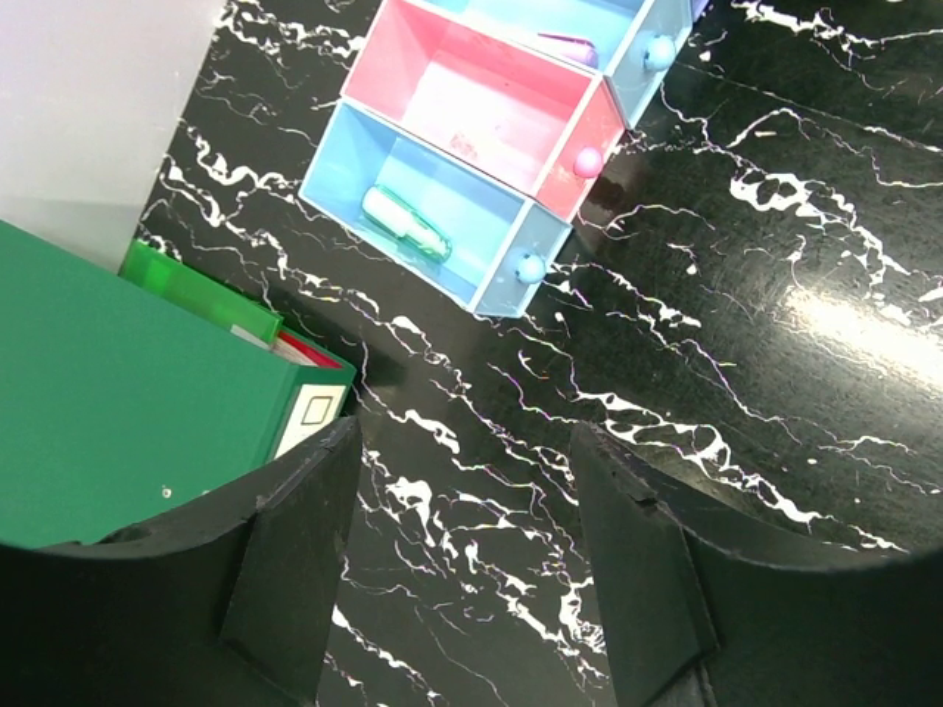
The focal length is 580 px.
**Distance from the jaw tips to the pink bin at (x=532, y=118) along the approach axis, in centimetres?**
The remaining forward travel before the fingers are even with the pink bin at (x=532, y=118) is 30.9 centimetres.

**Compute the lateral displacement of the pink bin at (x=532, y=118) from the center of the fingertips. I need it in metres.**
Compared with the fingertips, the pink bin at (x=532, y=118) sits off to the side by 0.041 metres to the right.

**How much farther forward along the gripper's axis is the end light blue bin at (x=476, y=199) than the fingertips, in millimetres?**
For the fingertips to be even with the end light blue bin at (x=476, y=199), the arm must advance 280 millimetres.

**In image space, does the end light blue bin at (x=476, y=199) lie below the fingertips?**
No.

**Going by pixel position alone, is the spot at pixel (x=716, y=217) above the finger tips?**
Yes.

